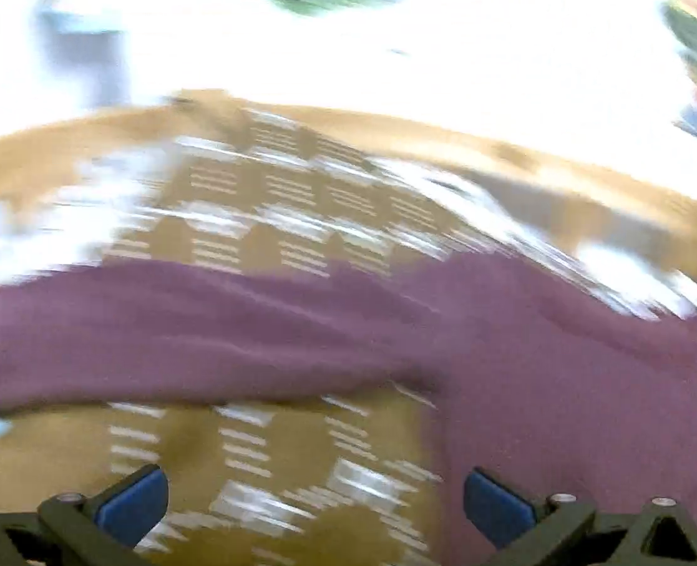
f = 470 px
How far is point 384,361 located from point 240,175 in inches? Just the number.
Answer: 7.6
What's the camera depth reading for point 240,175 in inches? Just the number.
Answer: 14.6
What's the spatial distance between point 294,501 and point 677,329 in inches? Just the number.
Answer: 16.1
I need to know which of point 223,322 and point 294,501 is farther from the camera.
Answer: point 223,322
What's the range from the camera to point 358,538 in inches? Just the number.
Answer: 8.4
